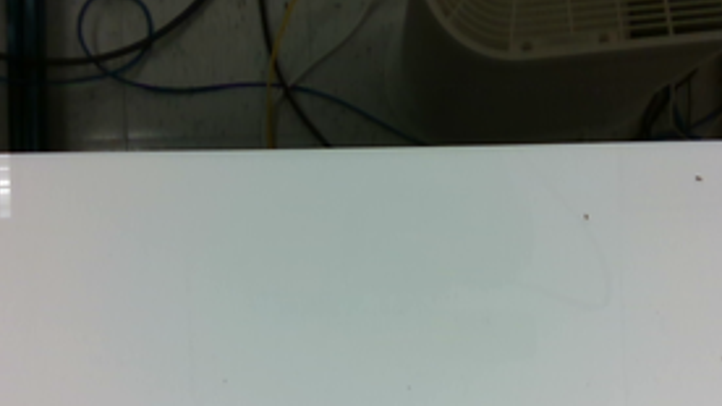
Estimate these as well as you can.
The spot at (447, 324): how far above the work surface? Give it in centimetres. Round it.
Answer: 0cm
